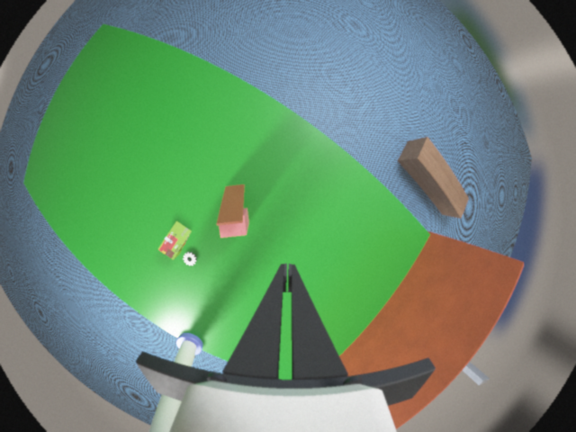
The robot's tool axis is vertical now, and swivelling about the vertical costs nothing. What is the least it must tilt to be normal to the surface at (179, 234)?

35°

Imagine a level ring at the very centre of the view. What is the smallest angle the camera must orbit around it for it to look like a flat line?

78°

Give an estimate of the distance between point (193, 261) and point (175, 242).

6.9 cm

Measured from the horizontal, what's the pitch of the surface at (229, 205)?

67°

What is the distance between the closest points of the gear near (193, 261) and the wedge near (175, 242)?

1.3 cm

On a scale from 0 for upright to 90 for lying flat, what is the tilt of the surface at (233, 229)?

90°

